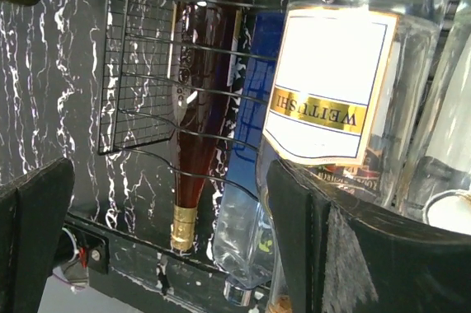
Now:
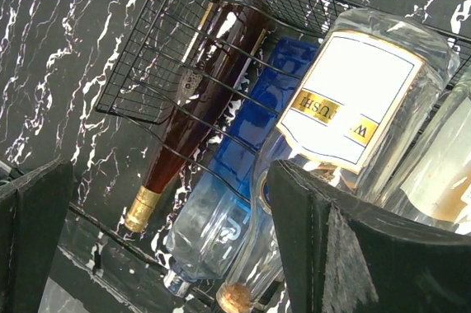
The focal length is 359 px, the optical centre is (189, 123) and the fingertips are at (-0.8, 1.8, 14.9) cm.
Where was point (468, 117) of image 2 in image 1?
out of view
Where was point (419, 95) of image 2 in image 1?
[413, 44]
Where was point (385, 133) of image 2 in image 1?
[379, 109]
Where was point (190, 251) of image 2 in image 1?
[238, 261]
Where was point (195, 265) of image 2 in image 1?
[248, 272]
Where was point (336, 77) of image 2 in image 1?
[307, 66]
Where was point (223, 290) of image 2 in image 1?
[270, 307]
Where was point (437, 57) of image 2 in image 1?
[416, 2]
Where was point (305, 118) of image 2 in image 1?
[289, 121]
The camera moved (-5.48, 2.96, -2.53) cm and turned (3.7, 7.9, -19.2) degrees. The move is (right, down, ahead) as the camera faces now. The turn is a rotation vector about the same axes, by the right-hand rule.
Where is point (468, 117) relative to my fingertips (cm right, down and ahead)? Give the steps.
In image 1: out of view, so can't triangulate
Depth ~ 21.1 cm
Right of the camera ~ 16.6 cm
Down from the camera ~ -0.4 cm
Offset = (right, down, depth) - fingertips = (16.6, -0.4, 21.1) - (-0.8, 1.8, 14.9) = (17.4, -2.2, 6.2) cm
Would closing now pinch that exact spot? no
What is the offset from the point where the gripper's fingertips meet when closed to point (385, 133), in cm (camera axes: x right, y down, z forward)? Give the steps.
In image 1: (379, 109)
Lens distortion: small
With the camera's turn undone = (379, 109) rotated by (-3.7, -7.9, 19.2) degrees = (312, 184)
Parallax in x = 312 - 385 = -73 px
Pixels from centre = 312 - 189 = 123 px
Depth = (focal length * move right - pixels from centre * move ahead) / parallax = (359 * (-5.48) - 123 * (-2.53)) / (-73) = (-1967.32 - (-311.19)) / (-73) = -1656.13 / (-73) = 22.7 cm
Right of the camera = (x - centre x) * depth / focal length = (385 - 189) * 22.7 / 359 = 12.4 cm
Down from the camera = (y - centre y) * depth / focal length = (133 - 123) * 22.7 / 359 = 0.6 cm
Offset = (right, down, depth) - fingertips = (12.4, 0.6, 22.7) - (-0.8, 1.8, 14.9) = (13.2, -1.2, 7.8) cm
Would closing now pinch that exact spot? no
